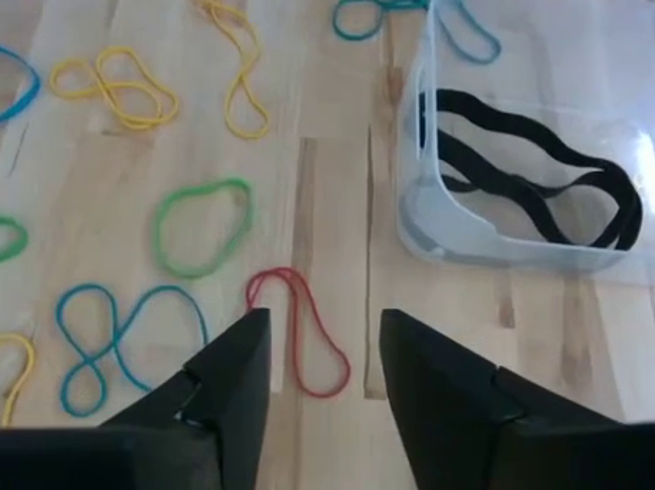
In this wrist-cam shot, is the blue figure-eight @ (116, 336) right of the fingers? no
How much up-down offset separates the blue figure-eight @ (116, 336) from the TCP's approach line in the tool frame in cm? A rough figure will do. 7 down
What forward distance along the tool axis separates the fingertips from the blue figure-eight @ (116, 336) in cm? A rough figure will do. 12
